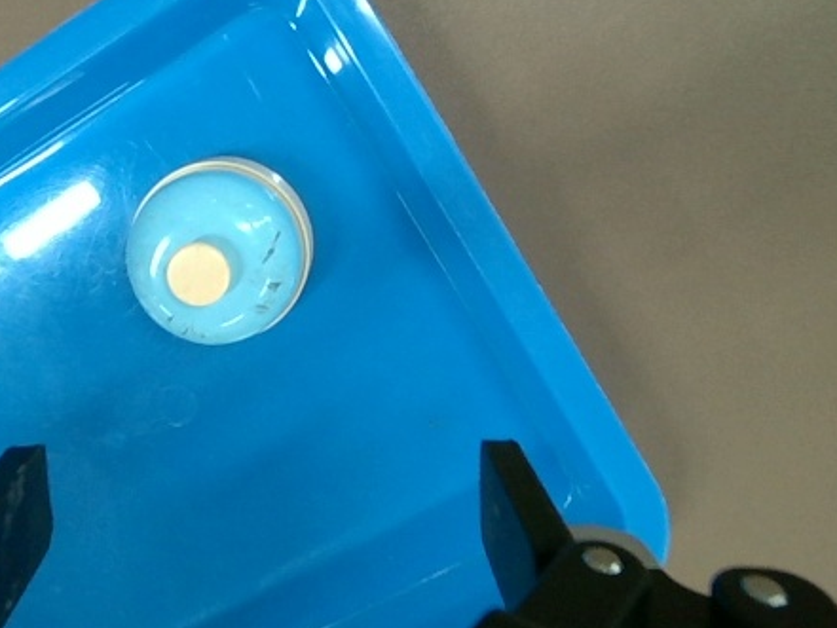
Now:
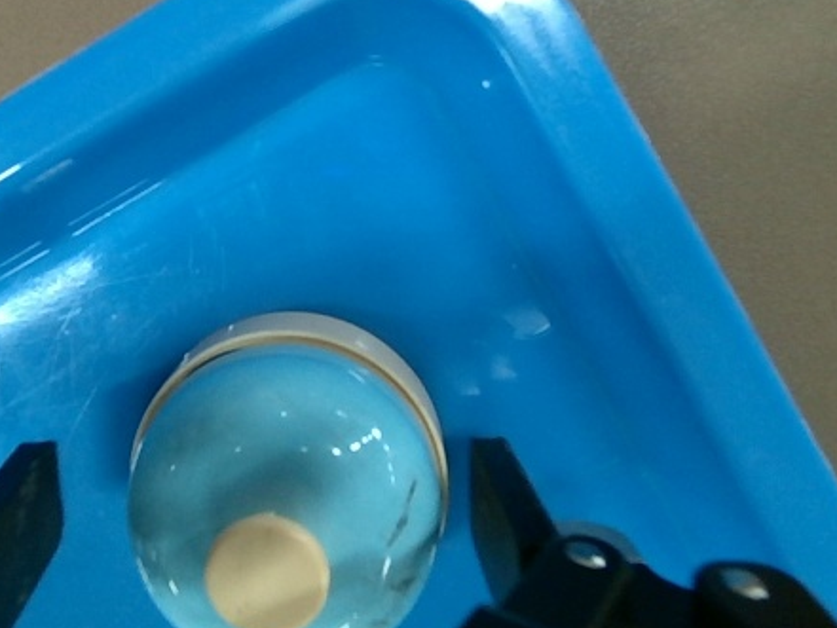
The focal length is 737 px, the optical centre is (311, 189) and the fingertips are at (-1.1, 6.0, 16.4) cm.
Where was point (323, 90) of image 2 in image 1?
[229, 26]
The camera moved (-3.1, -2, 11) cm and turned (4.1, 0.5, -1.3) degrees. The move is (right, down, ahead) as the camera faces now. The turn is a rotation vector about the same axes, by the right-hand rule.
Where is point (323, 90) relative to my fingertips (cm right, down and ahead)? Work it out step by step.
Same point in image 1: (229, 26)
Lens distortion: small
Corrected for the turn = (229, 26) rotated by (-4.1, -0.5, 1.3) degrees = (227, 79)
Parallax in x = 227 - 323 = -96 px
Pixels from centre = 227 - 311 = -84 px
Depth = (focal length · move right - pixels from centre · move ahead) / parallax = (737 · (-3.1) - (-84) · 11) / (-96) = (-2284.7 - (-924)) / (-96) = -1360.7 / (-96) = 14.2 cm
Right of the camera = (x - centre x) · depth / focal length = (323 - 311) · 14.2 / 737 = 0.2 cm
Down from the camera = (y - centre y) · depth / focal length = (90 - 189) · 14.2 / 737 = -1.9 cm
Offset = (right, down, depth) - fingertips = (0.2, -1.9, 14.2) - (-1.1, 6.0, 16.4) = (1.3, -7.9, -2.2) cm
Between the fingers? no
